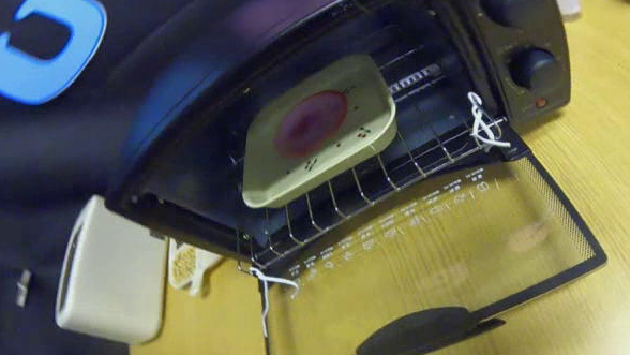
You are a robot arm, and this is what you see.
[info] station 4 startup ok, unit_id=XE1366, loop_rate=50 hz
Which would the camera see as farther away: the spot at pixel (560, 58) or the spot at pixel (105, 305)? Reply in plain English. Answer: Out of the spot at pixel (560, 58) and the spot at pixel (105, 305), the one further from the camera is the spot at pixel (105, 305).
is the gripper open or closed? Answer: can't tell, since no gripper fingers are clearly visible in the photo.
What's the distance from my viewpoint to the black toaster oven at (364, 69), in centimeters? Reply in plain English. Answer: The black toaster oven at (364, 69) is at a depth of 30.9 cm.
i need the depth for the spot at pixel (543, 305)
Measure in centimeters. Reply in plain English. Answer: In this image, the depth of the spot at pixel (543, 305) is roughly 19.2 cm.
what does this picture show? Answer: it shows an open black toaster oven on a wood-grain surface with a pale green dish resting on its wire rack.
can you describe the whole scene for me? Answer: a black toaster oven sits on a light wood-grain surface with its glass door open, and a pale green square dish with a reddish-pink round patch in it is on the wire rack. white ties are knotted at both ends of the rack near the door. off to the left there's a white rounded object, and dark fabric with a blue and white shape on it fills the upper left.
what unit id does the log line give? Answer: the unit id is XE1366.
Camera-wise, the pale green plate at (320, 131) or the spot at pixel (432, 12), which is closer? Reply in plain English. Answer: Of the pale green plate at (320, 131) and the spot at pixel (432, 12), the camera is closer to the spot at pixel (432, 12).
